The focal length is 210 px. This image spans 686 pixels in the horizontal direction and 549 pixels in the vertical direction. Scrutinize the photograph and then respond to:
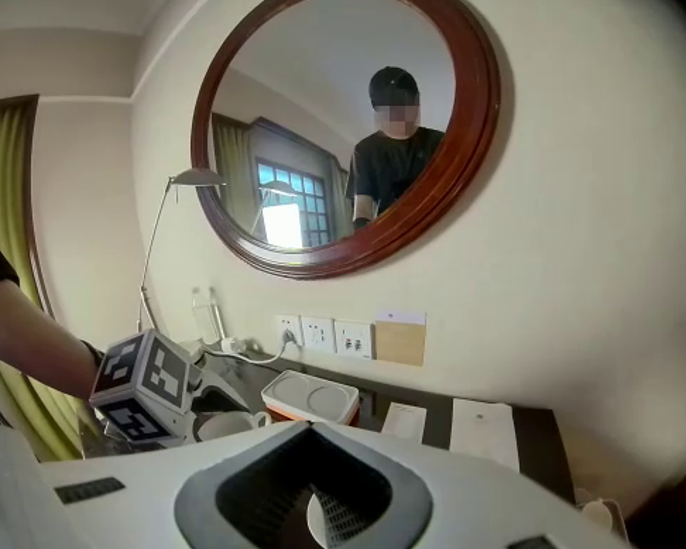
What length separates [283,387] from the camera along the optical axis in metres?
0.387

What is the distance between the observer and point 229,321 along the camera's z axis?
0.672 m

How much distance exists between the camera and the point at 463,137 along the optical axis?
0.955 feet

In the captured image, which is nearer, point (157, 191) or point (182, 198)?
point (182, 198)

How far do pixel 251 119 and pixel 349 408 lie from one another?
0.691m

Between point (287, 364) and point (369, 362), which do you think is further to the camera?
point (287, 364)

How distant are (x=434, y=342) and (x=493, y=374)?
134 mm

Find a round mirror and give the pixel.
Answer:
[343, 116]

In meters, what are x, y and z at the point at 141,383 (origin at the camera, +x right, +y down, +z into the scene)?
(-0.153, 0.078, 0.105)

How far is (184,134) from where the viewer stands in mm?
601

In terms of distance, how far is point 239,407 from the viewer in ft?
0.791

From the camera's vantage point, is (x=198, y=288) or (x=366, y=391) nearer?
(x=366, y=391)

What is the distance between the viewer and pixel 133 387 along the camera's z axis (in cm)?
9.6

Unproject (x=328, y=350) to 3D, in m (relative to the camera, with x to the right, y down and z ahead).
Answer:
(-0.034, 0.185, 0.493)

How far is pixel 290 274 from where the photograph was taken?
1.558 feet

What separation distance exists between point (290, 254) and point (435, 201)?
1.005ft

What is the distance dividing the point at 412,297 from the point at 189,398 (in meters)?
0.380

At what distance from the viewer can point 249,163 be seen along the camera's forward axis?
1.631ft
